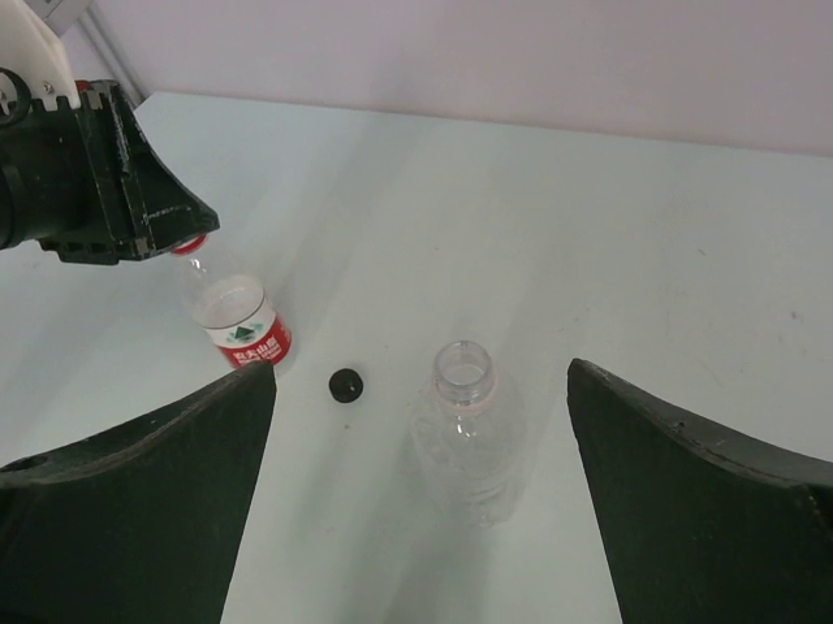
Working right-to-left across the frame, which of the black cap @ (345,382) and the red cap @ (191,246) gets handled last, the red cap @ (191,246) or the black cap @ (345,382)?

the red cap

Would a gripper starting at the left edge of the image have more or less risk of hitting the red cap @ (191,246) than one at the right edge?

more

